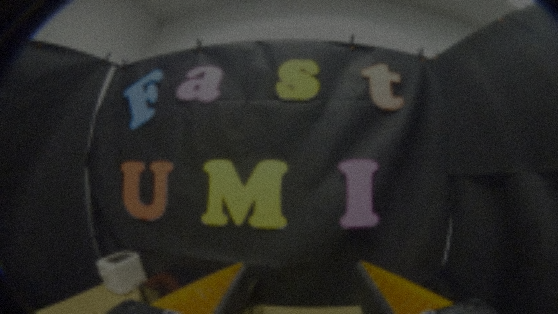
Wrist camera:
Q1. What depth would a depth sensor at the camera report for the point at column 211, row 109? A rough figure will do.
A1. The camera is 0.94 m from the point at column 211, row 109.

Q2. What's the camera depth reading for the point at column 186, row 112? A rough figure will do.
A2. Somewhere near 0.95 m.

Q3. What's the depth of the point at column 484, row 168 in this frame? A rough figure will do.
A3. Close to 0.53 m.

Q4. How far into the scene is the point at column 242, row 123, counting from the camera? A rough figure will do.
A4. Roughly 0.92 m.

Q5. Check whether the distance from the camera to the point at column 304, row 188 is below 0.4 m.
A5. No

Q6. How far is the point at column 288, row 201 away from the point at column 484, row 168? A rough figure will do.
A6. My estimate is 0.80 m.

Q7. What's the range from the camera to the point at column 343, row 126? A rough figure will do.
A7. Its depth is about 0.86 m.

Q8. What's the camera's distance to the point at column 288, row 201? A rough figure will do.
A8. Estimated at 0.83 m.

